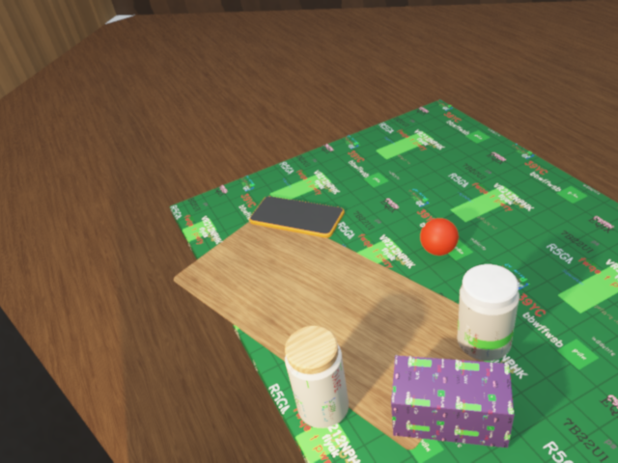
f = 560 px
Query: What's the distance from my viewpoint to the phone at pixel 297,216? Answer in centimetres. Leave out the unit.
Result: 97.5
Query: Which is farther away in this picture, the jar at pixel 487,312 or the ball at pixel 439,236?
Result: ball
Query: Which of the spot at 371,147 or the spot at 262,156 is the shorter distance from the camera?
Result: spot at 371,147
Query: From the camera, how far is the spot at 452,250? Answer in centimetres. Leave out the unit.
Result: 85.3
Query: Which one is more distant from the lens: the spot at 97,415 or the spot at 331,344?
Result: spot at 97,415
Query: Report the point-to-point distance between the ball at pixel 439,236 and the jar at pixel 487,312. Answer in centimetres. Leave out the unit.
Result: 20.0
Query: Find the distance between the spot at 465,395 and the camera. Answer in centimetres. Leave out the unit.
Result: 60.5
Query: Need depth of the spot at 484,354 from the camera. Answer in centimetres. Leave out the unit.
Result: 70.1
